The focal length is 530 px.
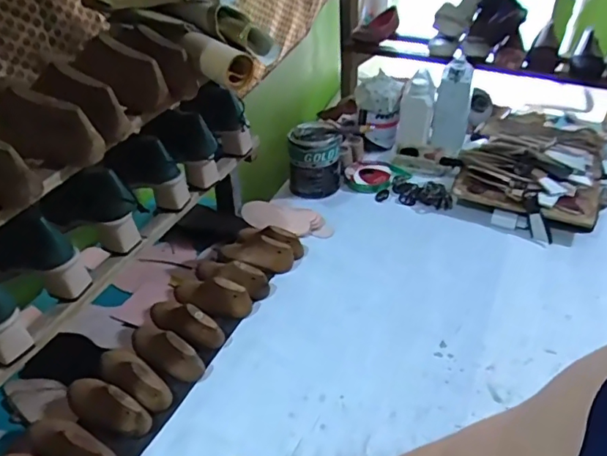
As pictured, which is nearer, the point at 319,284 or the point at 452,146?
the point at 319,284

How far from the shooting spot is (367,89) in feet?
3.827

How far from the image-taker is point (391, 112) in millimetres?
1161

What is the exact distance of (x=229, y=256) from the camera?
93.1 centimetres

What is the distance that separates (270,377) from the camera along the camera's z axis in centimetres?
75.1

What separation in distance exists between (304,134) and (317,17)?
1097 mm

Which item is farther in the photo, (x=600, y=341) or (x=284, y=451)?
(x=600, y=341)

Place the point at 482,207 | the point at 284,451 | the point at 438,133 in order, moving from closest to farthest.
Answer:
the point at 284,451 → the point at 482,207 → the point at 438,133

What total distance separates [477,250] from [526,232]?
0.364ft

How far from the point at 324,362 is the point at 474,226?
42.3cm

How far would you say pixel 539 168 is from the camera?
1.025 m

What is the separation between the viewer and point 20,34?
923 millimetres

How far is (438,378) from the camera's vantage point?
0.755m

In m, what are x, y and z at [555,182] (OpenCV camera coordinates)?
(0.479, -0.087, 1.004)

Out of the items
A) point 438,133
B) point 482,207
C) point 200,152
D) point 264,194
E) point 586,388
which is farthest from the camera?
point 264,194

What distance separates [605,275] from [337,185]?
0.526 m

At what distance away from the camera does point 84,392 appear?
70.7 centimetres

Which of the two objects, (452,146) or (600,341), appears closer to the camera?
(600,341)

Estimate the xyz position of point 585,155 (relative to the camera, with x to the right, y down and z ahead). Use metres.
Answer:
(0.584, -0.150, 1.094)

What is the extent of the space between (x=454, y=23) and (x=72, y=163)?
105.5 cm

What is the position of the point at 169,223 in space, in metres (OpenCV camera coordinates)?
(-0.227, -0.007, 0.894)

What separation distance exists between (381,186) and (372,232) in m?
0.130

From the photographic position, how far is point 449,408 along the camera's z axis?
2.337 ft
